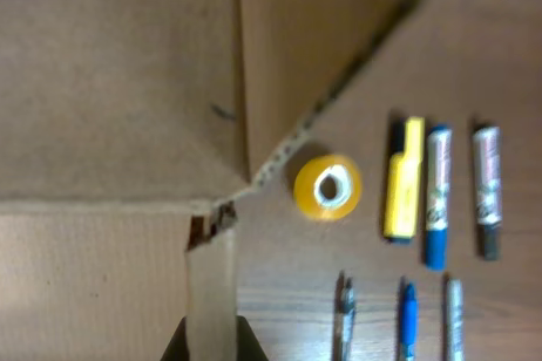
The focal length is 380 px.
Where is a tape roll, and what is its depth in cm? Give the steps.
Pixel: (327, 191)
Edge pixels: (295, 187), (360, 187)
Size in pixels = 360 - 295 = 65 px
Real size ≈ 5.8 cm
Depth = focal length · real size / size in pixels = 380 · 5.8 / 65 = 33.9 cm
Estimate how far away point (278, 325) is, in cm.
32.8
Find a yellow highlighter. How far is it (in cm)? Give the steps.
Pixel: (407, 133)
Edge pixels: (398, 243), (409, 118)
Size in pixels = √((409 - 398)² + (243 - 118)²) = 125 px
Real size ≈ 11.5 cm
Depth = focal length · real size / size in pixels = 380 · 11.5 / 125 = 35.0 cm
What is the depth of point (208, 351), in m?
0.067
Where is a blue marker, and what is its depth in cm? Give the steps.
Pixel: (439, 137)
Edge pixels: (436, 270), (439, 124)
Size in pixels = √((439 - 436)² + (270 - 124)²) = 146 px
Real size ≈ 14.0 cm
Depth = focal length · real size / size in pixels = 380 · 14.0 / 146 = 36.4 cm
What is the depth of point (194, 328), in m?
0.068
